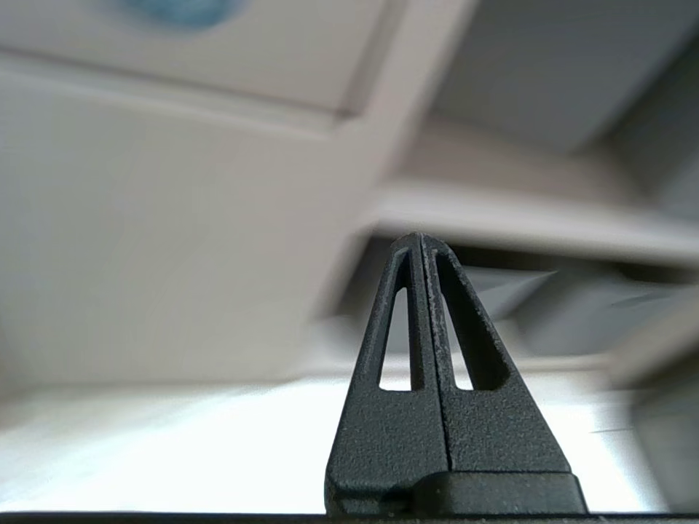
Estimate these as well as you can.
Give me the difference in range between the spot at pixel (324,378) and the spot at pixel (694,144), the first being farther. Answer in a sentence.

The gap is 19.5 cm.

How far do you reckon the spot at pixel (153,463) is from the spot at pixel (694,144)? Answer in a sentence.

It comes to 90.5 cm.

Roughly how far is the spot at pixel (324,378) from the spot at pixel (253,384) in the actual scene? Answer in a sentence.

I'd say 12.4 cm.

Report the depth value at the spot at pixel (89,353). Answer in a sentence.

I'd estimate 63.4 cm.

